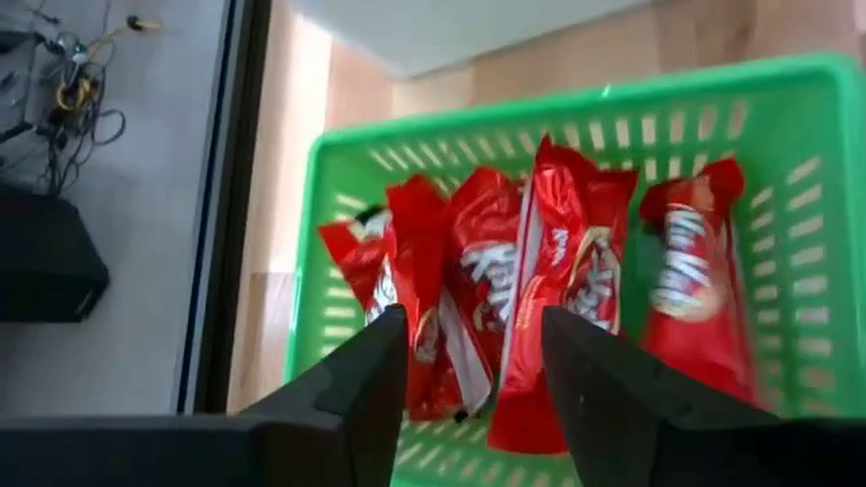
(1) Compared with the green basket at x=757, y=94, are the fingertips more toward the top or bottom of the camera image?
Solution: Bottom
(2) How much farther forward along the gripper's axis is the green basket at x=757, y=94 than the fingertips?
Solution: 11 millimeters
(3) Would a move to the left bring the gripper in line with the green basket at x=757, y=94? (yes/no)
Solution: No
